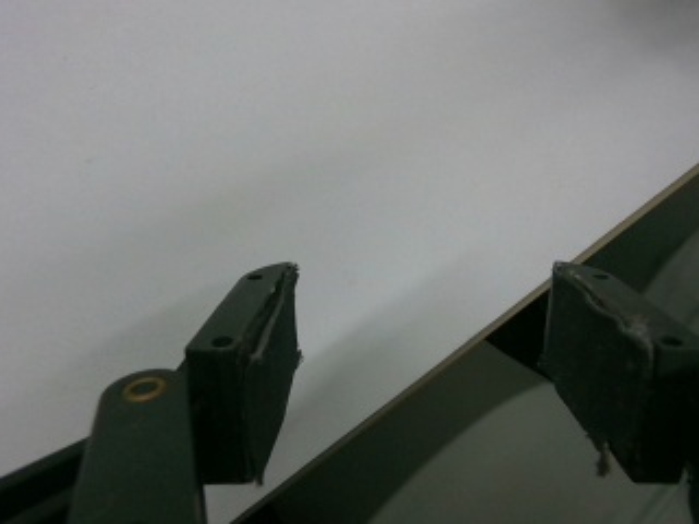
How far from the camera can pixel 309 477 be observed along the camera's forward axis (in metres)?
0.195

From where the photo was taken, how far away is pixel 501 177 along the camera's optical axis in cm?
18.0

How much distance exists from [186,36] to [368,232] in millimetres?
110

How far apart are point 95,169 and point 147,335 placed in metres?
0.062

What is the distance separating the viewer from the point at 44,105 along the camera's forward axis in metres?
0.169

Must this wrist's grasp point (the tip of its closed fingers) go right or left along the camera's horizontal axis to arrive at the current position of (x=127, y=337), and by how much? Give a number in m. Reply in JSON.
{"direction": "left", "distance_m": 0.079}

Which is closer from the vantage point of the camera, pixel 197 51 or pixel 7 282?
pixel 7 282

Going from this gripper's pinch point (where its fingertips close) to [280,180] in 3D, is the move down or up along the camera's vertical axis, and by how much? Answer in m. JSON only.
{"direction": "up", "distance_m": 0.036}

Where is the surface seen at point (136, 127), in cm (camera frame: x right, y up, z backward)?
(-7.4, 4.7, -17.0)

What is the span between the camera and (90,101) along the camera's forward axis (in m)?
0.172

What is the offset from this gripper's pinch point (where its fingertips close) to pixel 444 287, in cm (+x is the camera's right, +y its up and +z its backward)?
(1.4, -0.1, -4.4)

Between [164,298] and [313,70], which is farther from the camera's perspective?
[313,70]

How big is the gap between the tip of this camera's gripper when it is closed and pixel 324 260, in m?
0.050

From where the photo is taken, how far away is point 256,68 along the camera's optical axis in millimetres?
190

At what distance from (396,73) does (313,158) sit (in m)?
0.059

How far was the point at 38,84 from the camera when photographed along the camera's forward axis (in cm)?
17.3

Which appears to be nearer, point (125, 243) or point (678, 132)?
point (125, 243)

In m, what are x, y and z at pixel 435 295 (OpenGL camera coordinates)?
(0.029, -0.011, -0.155)

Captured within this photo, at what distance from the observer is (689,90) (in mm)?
216

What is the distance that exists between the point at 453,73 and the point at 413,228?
8.3 cm

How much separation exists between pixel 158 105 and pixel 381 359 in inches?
4.74

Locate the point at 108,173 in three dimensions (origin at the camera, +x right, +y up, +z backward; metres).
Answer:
(-0.078, 0.029, -0.161)

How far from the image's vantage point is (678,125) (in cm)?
20.3

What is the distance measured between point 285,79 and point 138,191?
7.2cm

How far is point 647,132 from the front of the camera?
0.200m
